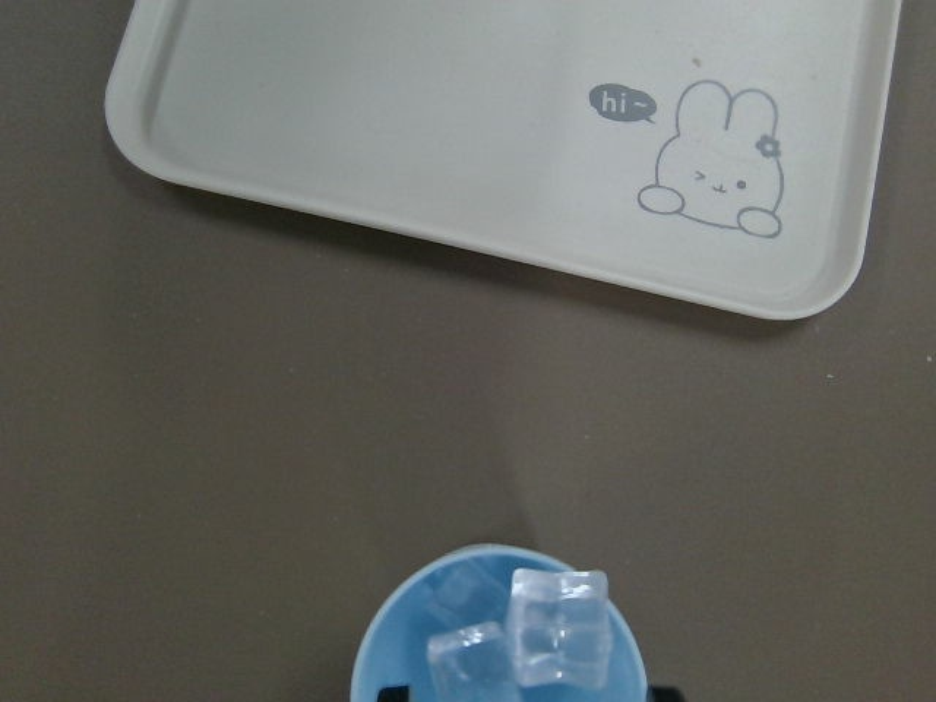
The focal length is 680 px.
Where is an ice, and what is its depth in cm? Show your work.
Position in the image: (557, 614)
Endpoints: (506, 627), (610, 631)
Size in the image = √((610 − 506)² + (631 − 627)²) = 104 px
Actual size ≈ 2.9 cm
Distance from the camera = focal length × actual size ÷ size in the image = 680 × 2.9 ÷ 104 = 19.0 cm
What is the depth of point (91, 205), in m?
0.275
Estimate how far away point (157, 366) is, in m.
0.267
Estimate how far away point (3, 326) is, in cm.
26.8
